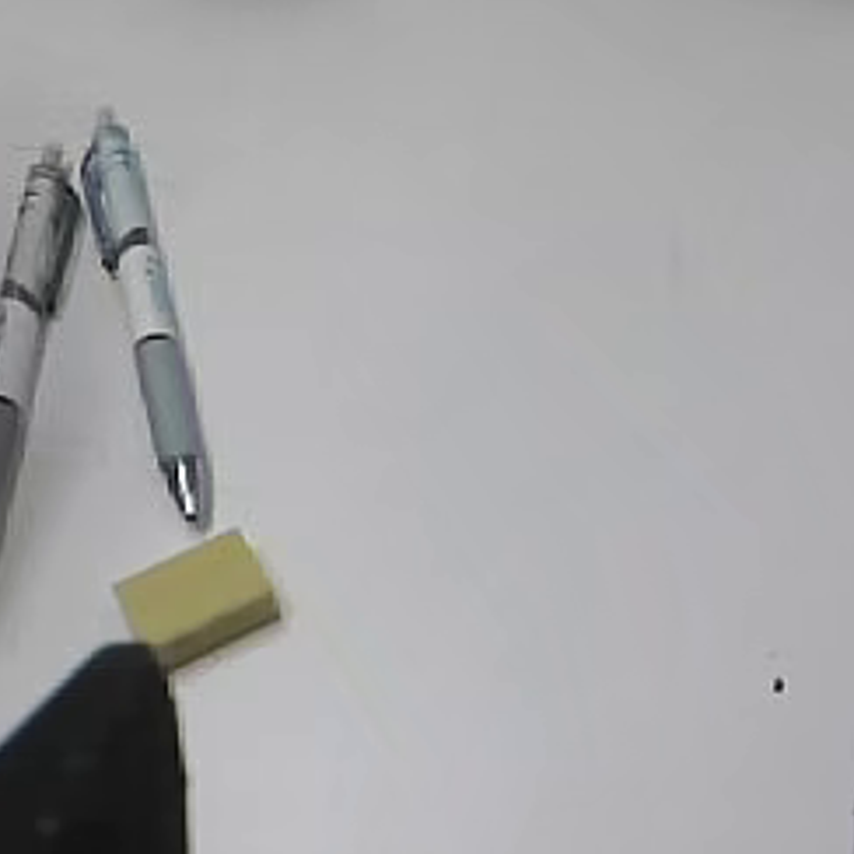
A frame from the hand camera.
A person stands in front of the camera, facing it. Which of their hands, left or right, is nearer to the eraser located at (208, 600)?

Right.

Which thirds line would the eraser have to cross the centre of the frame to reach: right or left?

Right.

